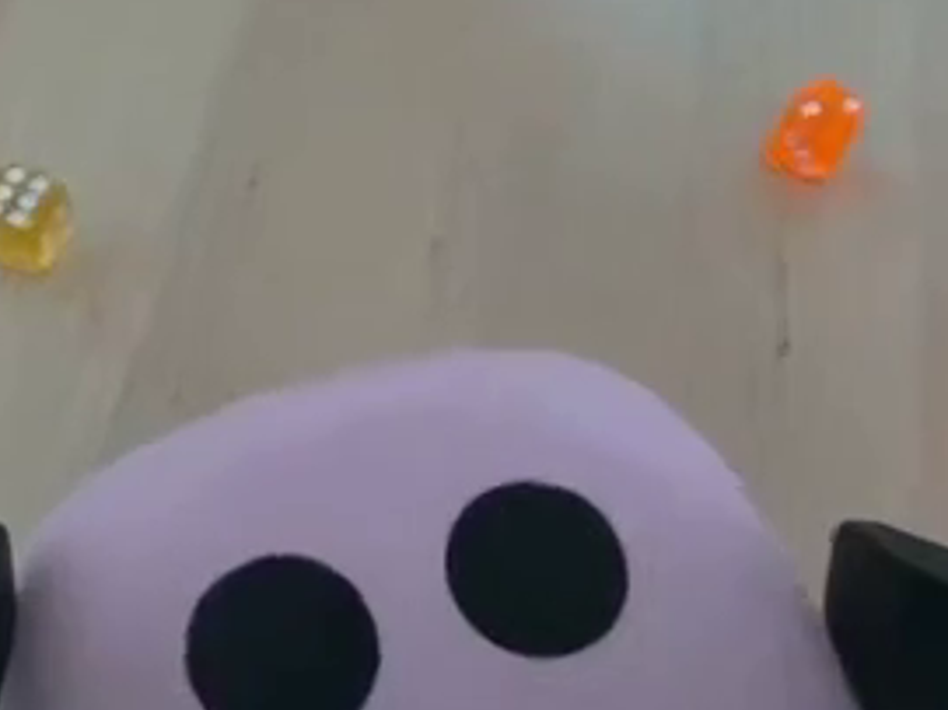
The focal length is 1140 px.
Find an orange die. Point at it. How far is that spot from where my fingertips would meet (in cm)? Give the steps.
Where the fingertips would meet: pixel (434, 580), depth ≈ 10.9 cm
Orange die: pixel (816, 131), depth ≈ 22.1 cm
Forward = object depth − fingertip depth = 22.1 − 10.9 = 11.2 cm
Right of the fingertips ≈ 8.6 cm
Down from the fingertips ≈ -6.9 cm
Straight-line distance = √(forward² + right² + down²) = √(11.2² + 8.6² + (-6.9)²) = 15.7 cm
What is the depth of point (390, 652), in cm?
11.2
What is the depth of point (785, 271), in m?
0.219
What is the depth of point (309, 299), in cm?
21.1
